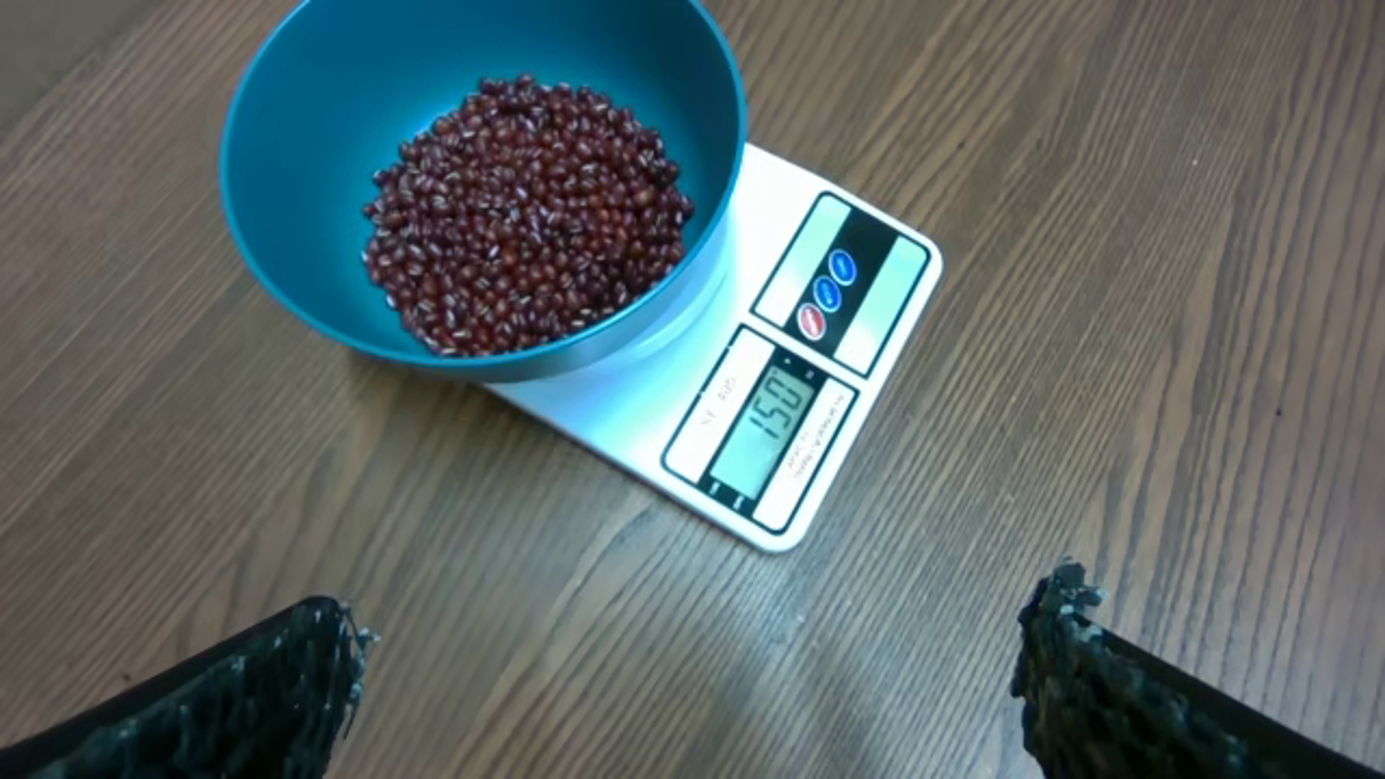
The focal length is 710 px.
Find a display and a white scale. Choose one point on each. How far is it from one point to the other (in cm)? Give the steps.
Display: at (775, 407), depth ≈ 27.9 cm
White scale: at (723, 407), depth ≈ 27.7 cm
Gap in the image plane ≈ 2.1 cm
Depth gap = 27.9 - 27.7 = 0.2 cm
Total distance = √(gap in the image plane² + depth gap²) = √(2.1² + 0.2²) = 2.1 cm
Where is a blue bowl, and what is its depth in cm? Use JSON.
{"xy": [368, 65], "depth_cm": 26.3}
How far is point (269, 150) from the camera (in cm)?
23.6
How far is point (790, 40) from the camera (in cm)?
35.9
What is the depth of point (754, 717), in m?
0.26
